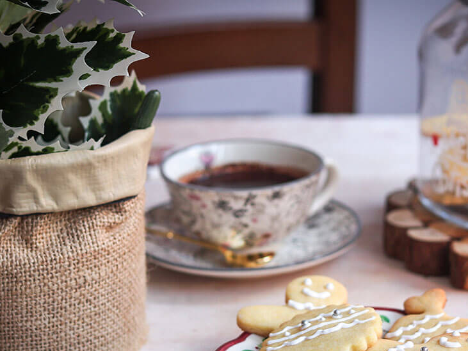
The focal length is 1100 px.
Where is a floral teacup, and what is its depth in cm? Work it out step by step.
Location: (251, 203)
Opposite edges: (170, 194), (334, 189)
Size in pixels = √((334 - 170)² + (194 - 189)²) = 164 px
True size ≈ 12.1 cm
Distance from the camera = focal length · true size / size in pixels = 1100 · 12.1 / 164 = 81.2 cm
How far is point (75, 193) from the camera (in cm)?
63.6
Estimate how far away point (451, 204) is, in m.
0.852
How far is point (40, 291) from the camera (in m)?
0.644
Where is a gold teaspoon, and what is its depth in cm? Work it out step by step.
Location: (225, 252)
Opposite edges: (145, 228), (267, 262)
Size in pixels = √((267 - 145)² + (262 - 228)²) = 127 px
True size ≈ 9.5 cm
Distance from the camera = focal length · true size / size in pixels = 1100 · 9.5 / 127 = 82.3 cm
